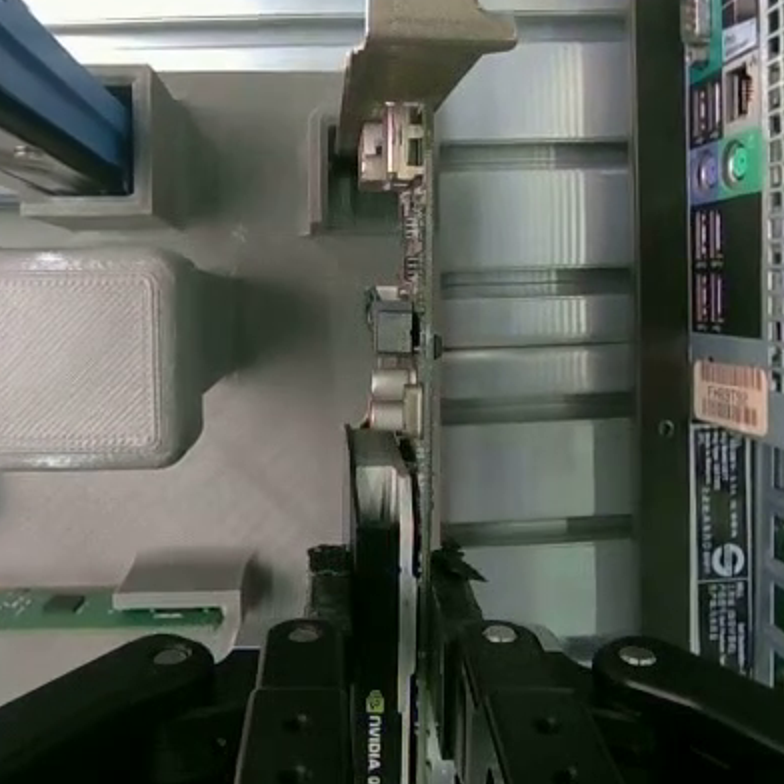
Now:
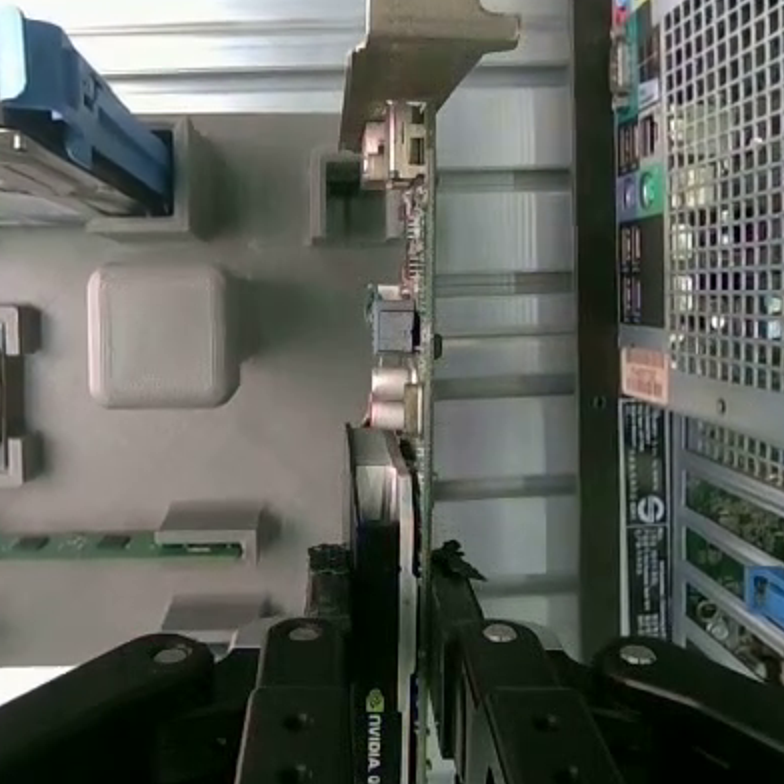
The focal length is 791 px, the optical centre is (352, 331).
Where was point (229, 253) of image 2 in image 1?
[207, 242]
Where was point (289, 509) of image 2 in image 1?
[281, 558]
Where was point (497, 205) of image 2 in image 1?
[534, 185]
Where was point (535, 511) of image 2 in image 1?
[581, 559]
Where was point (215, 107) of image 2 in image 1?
[199, 64]
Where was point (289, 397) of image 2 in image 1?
[281, 421]
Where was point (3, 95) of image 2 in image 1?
out of view
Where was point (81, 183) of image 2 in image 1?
out of view
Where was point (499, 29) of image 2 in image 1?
moved
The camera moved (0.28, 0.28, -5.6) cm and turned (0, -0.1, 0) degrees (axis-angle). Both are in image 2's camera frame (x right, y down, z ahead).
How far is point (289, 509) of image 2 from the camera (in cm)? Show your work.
Match in image 1: (281, 558)
Lens distortion: small
Without the rotation = (281, 558) rotated by (0, 0.1, 0) degrees = (282, 558)
Parallax in y = 558 - 509 = 49 px
Pixels from centre = 558 - 331 = 227 px
Depth = (focal length * move down - pixels from centre * move ahead) / parallax = (791 * 0.28 - 227 * (-5.6)) / 49 = (221.48 - (-1271.2)) / 49 = 1492.68 / 49 = 30.5 cm
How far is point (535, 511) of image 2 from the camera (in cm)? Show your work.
Match in image 1: (581, 559)
Lens distortion: small
Without the rotation = (581, 559) rotated by (0, 0.1, 0) degrees = (582, 559)
Parallax in y = 559 - 511 = 48 px
Pixels from centre = 559 - 331 = 228 px
Depth = (focal length * move down - pixels from centre * move ahead) / parallax = (791 * 0.28 - 228 * (-5.6)) / 48 = (221.48 - (-1276.8)) / 48 = 1498.28 / 48 = 31.2 cm
